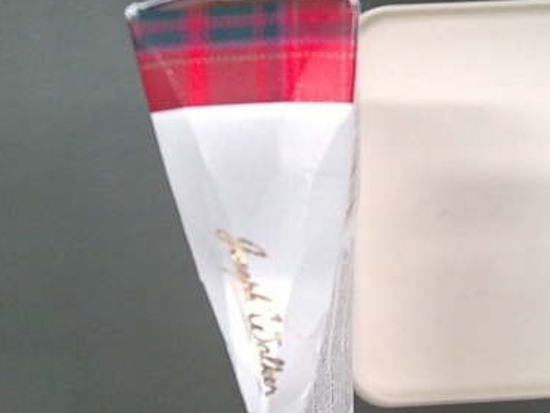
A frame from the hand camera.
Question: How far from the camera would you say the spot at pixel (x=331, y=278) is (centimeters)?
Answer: 12.0 cm

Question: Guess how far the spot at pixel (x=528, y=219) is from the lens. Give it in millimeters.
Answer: 372 mm

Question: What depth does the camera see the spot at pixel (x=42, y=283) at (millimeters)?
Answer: 403 mm

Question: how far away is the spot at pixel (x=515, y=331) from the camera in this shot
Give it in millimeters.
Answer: 386 mm

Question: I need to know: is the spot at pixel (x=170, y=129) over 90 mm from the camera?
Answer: yes

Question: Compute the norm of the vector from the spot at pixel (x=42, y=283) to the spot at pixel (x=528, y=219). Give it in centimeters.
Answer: 33.4 cm

